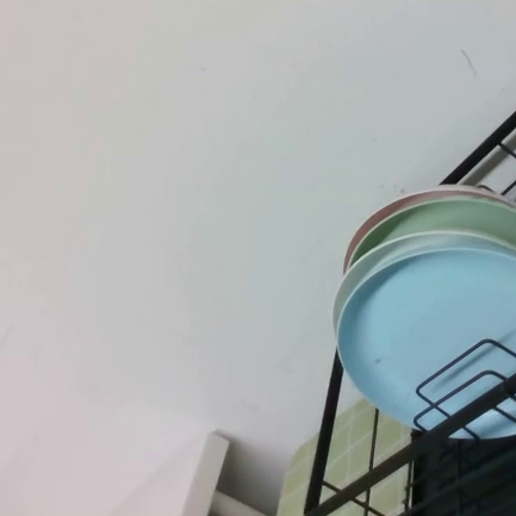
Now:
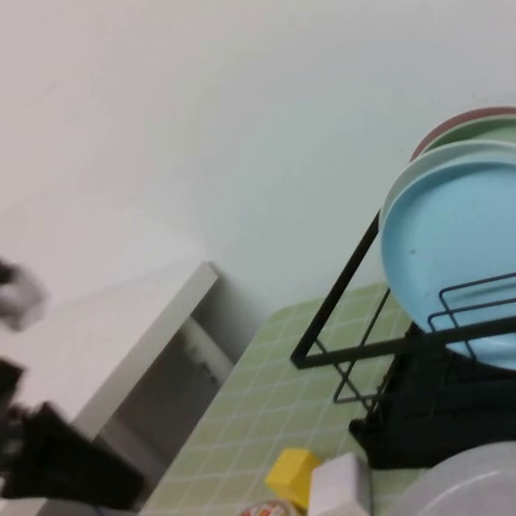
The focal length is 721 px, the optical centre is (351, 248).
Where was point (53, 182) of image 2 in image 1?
[39, 417]
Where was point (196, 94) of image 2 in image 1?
[136, 286]
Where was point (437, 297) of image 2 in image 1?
[417, 395]
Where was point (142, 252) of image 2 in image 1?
[147, 447]
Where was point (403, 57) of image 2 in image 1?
[304, 182]
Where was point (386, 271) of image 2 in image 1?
[360, 388]
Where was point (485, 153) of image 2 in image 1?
[397, 251]
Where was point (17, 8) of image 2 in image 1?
out of view
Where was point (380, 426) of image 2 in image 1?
out of view
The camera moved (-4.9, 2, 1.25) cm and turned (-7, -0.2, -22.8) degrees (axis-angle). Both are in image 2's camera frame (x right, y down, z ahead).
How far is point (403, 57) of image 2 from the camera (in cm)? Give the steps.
Match in image 1: (304, 182)
Lens distortion: small
Without the rotation = (304, 182) rotated by (7, 0.2, 22.8) degrees = (353, 81)
Shift in x = 353 - 403 = -50 px
Pixels from centre = 353 - 351 = 2 px
Depth = (focal length * move right - pixels from centre * move ahead) / shift = (721 * (-4.9) - 2 * 1.25) / (-50) = (-3532.9 - 2.5) / (-50) = -3535.4 / (-50) = 70.7 cm
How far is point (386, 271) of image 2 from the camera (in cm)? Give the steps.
Match in image 1: (360, 388)
Lens distortion: small
Without the rotation = (360, 388) rotated by (7, 0.2, 22.8) degrees = (325, 294)
Shift in x = 325 - 386 = -61 px
Pixels from centre = 325 - 351 = -26 px
Depth = (focal length * move right - pixels from centre * move ahead) / shift = (721 * (-4.9) - (-26) * 1.25) / (-61) = (-3532.9 - (-32.5)) / (-61) = -3500.4 / (-61) = 57.4 cm
